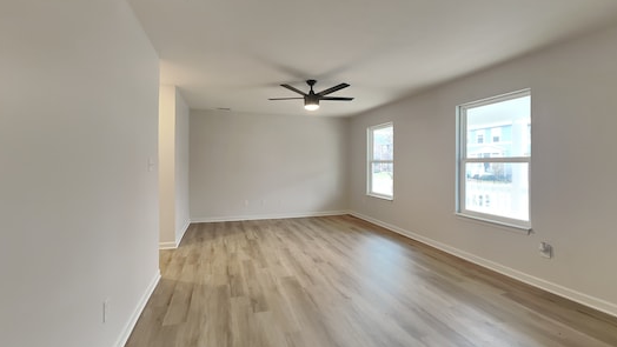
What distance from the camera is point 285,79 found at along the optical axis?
12.5 feet

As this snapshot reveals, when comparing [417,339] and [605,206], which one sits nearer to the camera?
[417,339]

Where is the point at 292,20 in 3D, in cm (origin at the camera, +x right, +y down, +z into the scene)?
(-13, -120, 227)

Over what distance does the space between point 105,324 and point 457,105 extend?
14.3ft

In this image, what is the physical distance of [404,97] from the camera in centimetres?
506

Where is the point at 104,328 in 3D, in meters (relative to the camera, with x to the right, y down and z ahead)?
(-1.19, 0.90, 1.64)

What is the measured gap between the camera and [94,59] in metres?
1.46

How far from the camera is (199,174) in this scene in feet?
19.8

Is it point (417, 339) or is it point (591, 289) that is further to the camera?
point (591, 289)

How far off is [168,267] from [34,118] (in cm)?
285

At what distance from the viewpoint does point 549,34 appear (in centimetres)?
271

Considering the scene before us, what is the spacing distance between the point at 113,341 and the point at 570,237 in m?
3.83

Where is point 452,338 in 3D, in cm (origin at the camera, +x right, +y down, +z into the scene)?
(101, 117, 221)

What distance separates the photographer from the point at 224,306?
2556 mm

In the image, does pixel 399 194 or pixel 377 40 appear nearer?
pixel 377 40

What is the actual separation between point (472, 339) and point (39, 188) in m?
2.69

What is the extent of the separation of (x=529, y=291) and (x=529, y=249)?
421 millimetres

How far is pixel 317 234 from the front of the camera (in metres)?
5.18

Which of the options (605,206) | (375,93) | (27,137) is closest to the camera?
(27,137)

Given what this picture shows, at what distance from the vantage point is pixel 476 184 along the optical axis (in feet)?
13.1

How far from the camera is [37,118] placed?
3.30 ft

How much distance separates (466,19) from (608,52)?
1.31 meters

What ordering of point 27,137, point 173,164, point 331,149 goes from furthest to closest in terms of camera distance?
point 331,149
point 173,164
point 27,137
